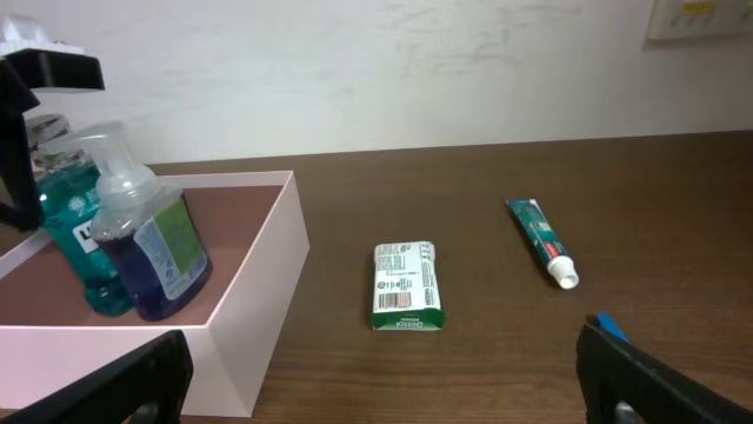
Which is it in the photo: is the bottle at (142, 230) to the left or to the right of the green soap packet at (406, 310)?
Left
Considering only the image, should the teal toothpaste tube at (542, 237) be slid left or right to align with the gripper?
Left
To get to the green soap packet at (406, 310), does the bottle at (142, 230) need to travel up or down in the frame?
Down
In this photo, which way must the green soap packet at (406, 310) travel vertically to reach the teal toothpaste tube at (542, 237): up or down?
Up
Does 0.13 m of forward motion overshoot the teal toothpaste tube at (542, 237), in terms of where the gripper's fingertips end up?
No
